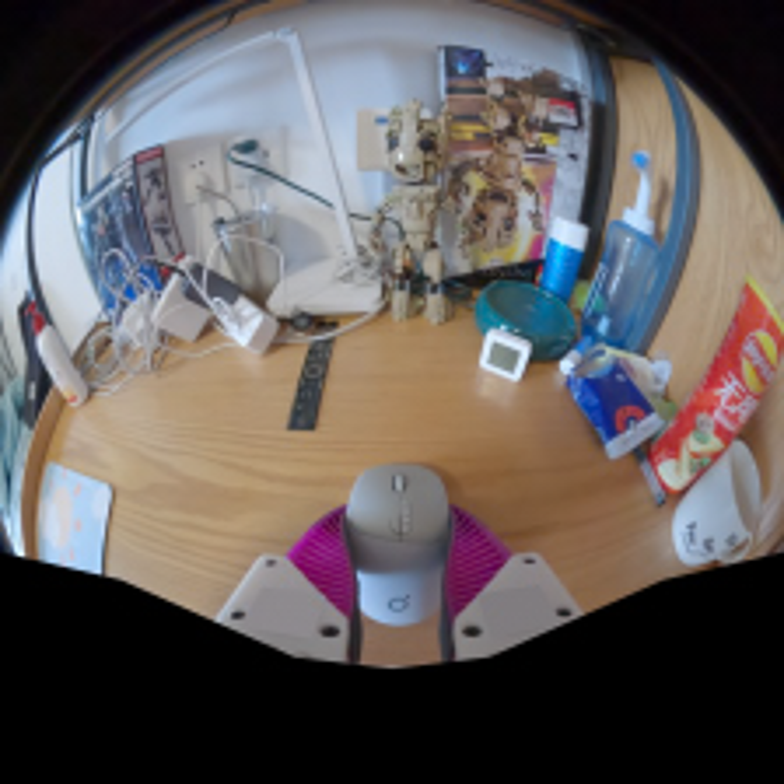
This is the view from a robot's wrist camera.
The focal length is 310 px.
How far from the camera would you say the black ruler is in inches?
11.8
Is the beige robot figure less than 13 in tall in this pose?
Yep
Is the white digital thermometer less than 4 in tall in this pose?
Yep
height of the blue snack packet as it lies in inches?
1.2
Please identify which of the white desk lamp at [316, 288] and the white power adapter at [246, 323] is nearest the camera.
white power adapter
